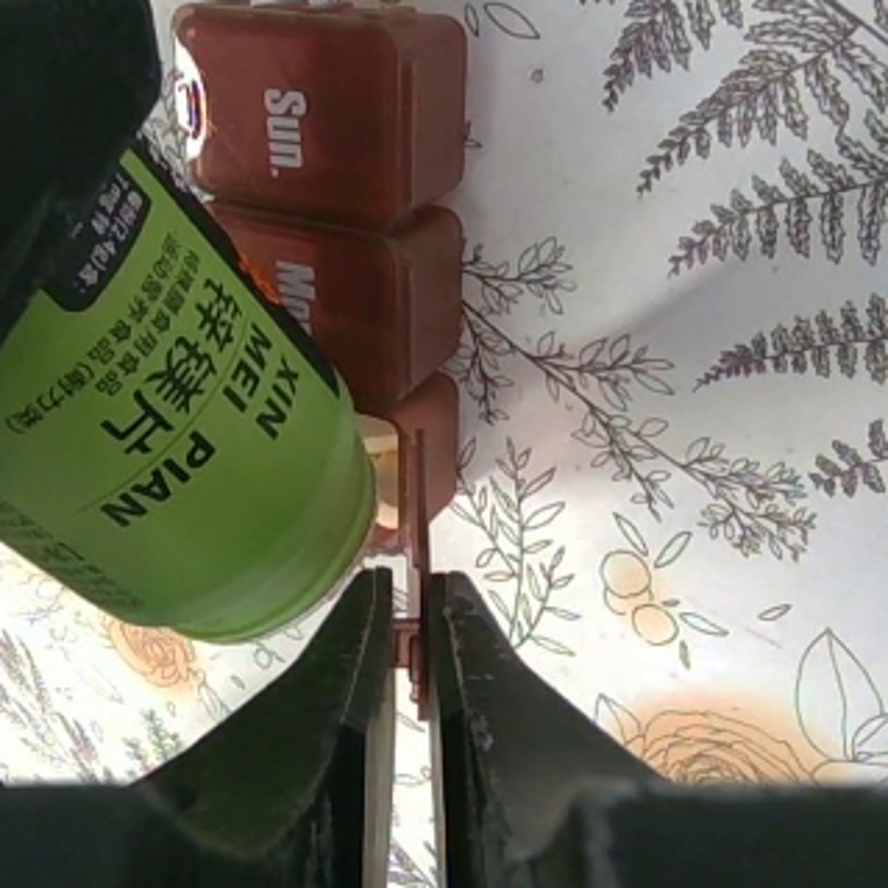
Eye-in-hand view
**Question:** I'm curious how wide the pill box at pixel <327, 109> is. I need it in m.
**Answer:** 0.029

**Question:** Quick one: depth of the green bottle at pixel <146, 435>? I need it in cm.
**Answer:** 12.5

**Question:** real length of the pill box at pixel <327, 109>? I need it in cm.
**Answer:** 4.3

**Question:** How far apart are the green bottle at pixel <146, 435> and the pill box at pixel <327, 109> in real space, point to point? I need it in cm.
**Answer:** 5.6

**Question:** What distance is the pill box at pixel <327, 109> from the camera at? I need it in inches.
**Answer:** 5.9

